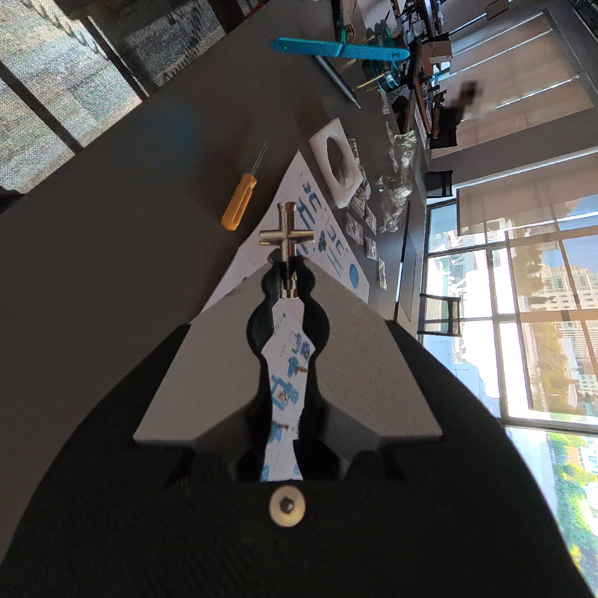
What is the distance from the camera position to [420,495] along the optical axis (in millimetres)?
53

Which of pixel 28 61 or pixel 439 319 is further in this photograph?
pixel 439 319

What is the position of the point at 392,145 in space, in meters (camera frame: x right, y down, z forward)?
(0.257, -0.419, 0.842)

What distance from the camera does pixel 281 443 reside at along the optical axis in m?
0.340

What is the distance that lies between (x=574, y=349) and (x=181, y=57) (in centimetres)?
420.0

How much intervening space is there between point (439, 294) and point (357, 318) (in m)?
4.820

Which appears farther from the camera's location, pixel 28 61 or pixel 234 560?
pixel 28 61

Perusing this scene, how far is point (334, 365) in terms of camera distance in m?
0.082

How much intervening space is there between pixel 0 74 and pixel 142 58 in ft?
2.237

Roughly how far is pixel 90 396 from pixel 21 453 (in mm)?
40

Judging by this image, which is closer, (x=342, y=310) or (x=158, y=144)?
(x=342, y=310)

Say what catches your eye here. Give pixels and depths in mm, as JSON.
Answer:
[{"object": "yellow-handled screwdriver", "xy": [238, 201], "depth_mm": 299}, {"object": "silver cross wrench", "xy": [286, 233], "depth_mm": 144}]

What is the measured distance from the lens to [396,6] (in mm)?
3068

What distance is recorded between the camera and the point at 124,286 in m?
0.216

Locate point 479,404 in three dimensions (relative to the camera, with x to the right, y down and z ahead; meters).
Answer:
(0.041, 0.024, 0.072)

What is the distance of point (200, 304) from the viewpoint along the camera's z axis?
10.57 inches

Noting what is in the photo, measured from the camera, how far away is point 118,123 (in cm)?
22.2

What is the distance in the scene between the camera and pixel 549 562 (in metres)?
0.049
